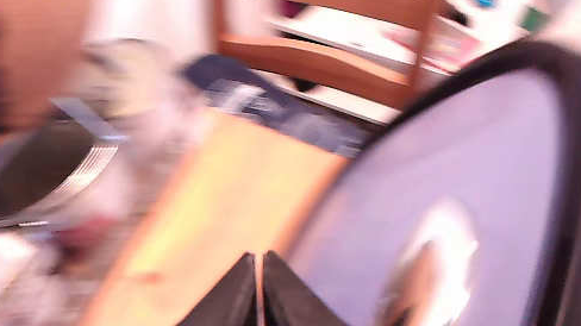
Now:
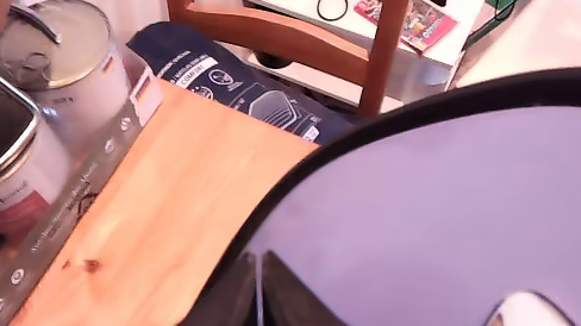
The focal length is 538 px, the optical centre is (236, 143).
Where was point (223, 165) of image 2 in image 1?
[268, 184]
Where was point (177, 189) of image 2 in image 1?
[227, 207]
